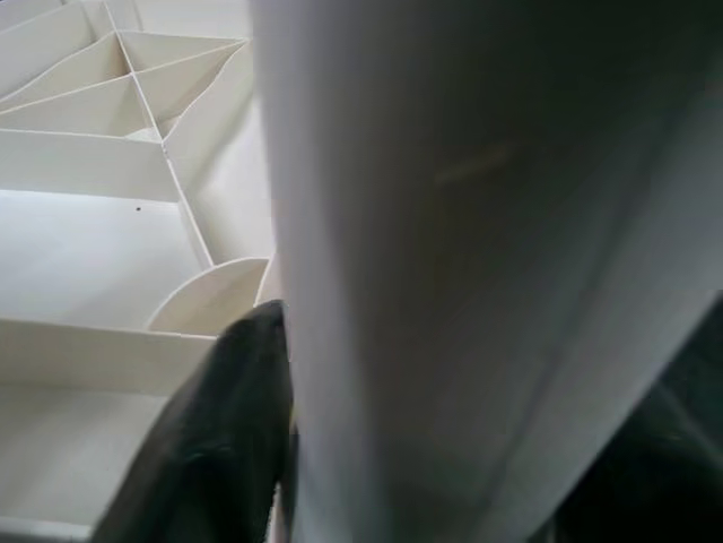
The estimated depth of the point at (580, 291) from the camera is 57 mm.
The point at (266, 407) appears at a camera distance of 65 mm.
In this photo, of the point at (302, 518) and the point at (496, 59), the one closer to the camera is the point at (496, 59).
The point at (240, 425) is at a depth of 61 mm.
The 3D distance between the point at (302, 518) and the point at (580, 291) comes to 51 mm.
